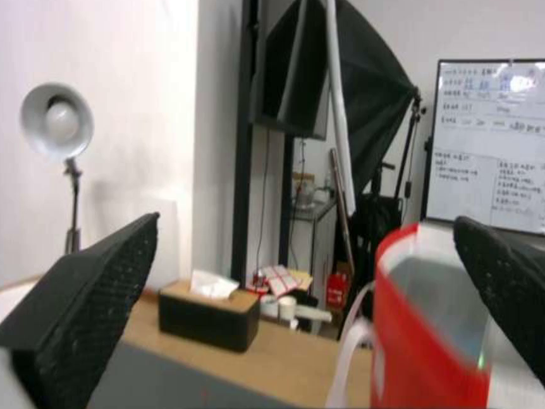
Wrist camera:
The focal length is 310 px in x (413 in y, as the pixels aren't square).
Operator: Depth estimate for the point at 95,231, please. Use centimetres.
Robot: Around 98.7 centimetres.
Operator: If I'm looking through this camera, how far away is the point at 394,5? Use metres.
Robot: I'd estimate 2.463 metres.
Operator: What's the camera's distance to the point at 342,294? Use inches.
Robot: About 100.4 inches from the camera.
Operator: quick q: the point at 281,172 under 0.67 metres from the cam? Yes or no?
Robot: No
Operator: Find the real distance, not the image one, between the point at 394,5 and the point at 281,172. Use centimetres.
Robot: I get 177.9 centimetres.
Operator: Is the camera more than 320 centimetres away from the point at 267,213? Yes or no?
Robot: No
